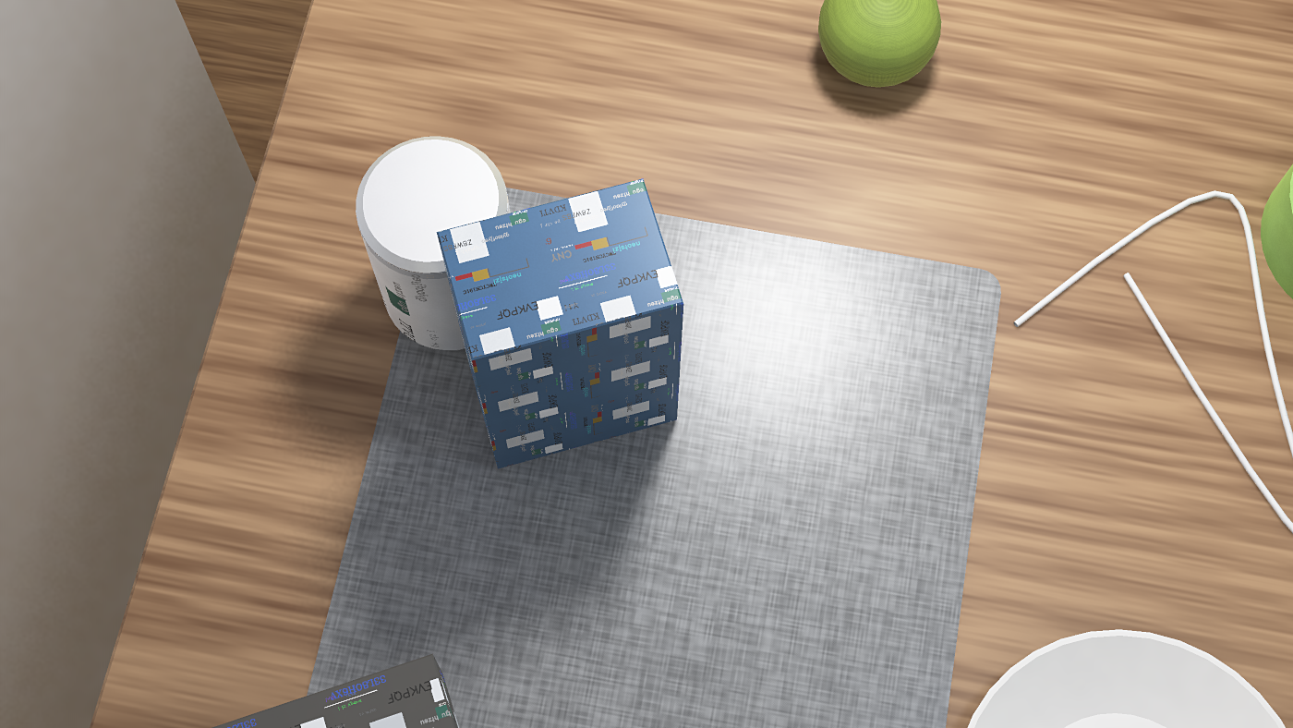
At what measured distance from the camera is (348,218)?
99.6 cm

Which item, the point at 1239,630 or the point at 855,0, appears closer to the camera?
the point at 1239,630

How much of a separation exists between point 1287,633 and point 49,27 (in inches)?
34.58

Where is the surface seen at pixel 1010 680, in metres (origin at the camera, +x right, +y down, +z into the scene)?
(0.178, 0.154, 0.881)

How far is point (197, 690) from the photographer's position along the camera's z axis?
35.50 inches

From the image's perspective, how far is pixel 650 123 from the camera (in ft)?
3.339

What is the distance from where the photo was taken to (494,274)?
0.809 meters

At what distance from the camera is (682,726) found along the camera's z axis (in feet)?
2.934

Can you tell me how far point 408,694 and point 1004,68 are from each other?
0.488 meters

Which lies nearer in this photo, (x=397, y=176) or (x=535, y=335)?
(x=535, y=335)

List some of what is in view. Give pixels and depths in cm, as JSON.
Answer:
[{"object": "box", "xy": [568, 321], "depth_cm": 80.1}]

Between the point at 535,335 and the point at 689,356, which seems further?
the point at 689,356

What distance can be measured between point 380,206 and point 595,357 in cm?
13.4

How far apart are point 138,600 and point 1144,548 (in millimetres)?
516

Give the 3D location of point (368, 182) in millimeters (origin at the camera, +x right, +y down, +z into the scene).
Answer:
(-136, -88, 879)

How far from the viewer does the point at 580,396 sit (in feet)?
2.877

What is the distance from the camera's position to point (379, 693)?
851 millimetres

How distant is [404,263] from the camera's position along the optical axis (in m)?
0.866
